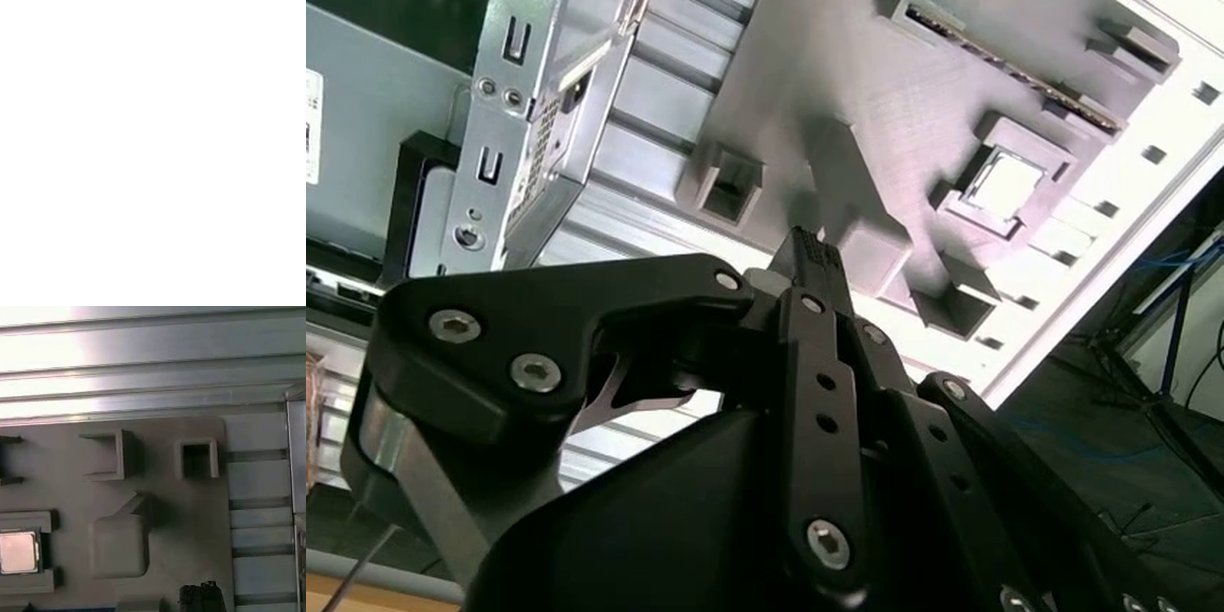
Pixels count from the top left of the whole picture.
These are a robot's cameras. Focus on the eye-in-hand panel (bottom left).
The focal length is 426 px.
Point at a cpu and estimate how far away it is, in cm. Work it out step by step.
Location: (17, 552)
Edge pixels: (18, 532), (18, 572)
Size in the image = 572 − 532 = 40 px
Physical size ≈ 3.3 cm
Depth = focal length × physical size / size in the image = 426 × 3.3 / 40 = 35.1 cm
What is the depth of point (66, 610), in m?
0.348
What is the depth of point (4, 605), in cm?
34.9
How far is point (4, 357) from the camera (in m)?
0.367
